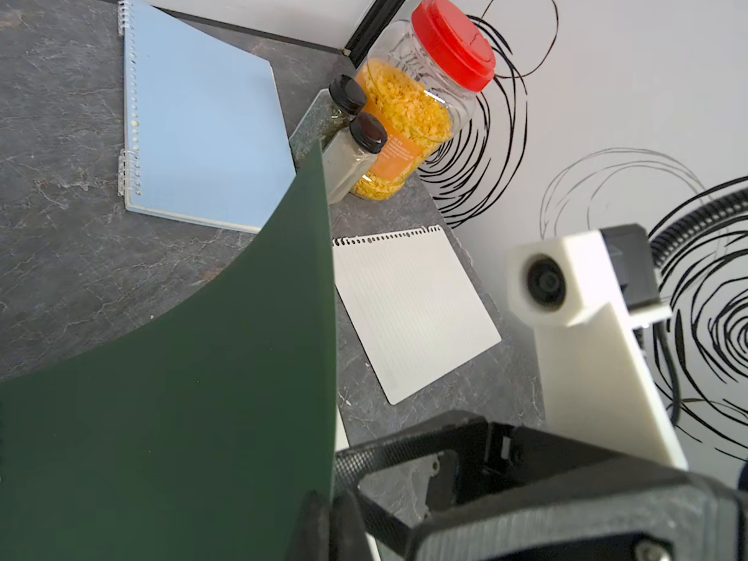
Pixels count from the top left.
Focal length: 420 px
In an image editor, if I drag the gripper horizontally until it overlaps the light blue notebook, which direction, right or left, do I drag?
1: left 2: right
1: left
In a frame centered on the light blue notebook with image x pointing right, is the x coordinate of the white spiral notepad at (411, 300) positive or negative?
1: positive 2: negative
1: positive
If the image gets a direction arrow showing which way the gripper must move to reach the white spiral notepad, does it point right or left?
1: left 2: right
2: right
